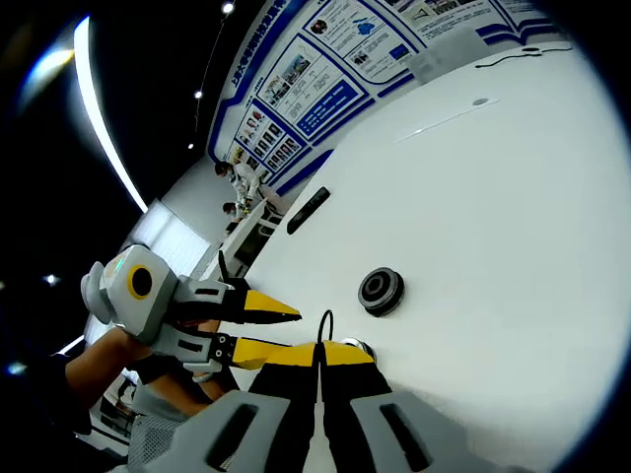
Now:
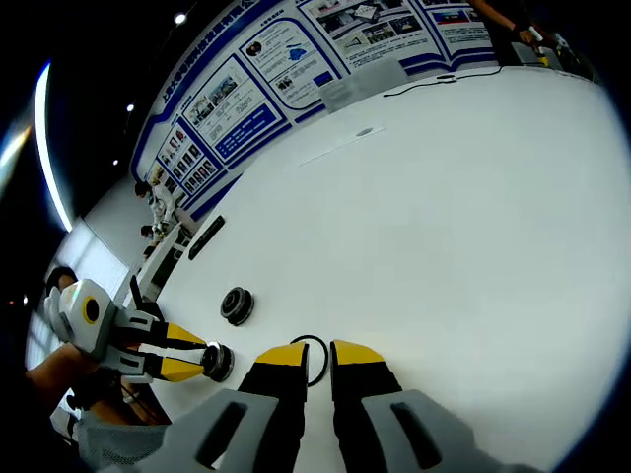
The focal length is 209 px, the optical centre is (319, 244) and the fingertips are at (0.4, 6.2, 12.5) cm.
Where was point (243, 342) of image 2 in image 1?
[381, 336]
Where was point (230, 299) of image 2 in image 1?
[376, 283]
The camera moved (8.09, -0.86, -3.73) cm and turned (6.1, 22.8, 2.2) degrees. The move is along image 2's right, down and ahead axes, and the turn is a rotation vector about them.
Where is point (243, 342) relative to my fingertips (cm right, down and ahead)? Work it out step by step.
Match in image 1: (381, 336)
Lens distortion: too large to triangulate
Estimated depth: about 19.1 cm
Right of the camera: about -8.0 cm
Down from the camera: about 10.3 cm
Offset = (right, down, depth) - fingertips = (-8.0, 10.3, 19.1) - (0.4, 6.2, 12.5) = (-8.4, 4.1, 6.6) cm
Between the fingers? no
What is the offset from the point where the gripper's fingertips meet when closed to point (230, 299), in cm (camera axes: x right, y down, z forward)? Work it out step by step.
Match in image 1: (376, 283)
Lens distortion: too large to triangulate
Estimated depth: about 22.3 cm
Right of the camera: about -10.5 cm
Down from the camera: about 6.4 cm
Offset = (right, down, depth) - fingertips = (-10.5, 6.4, 22.3) - (0.4, 6.2, 12.5) = (-10.9, 0.2, 9.8) cm
Between the fingers? no
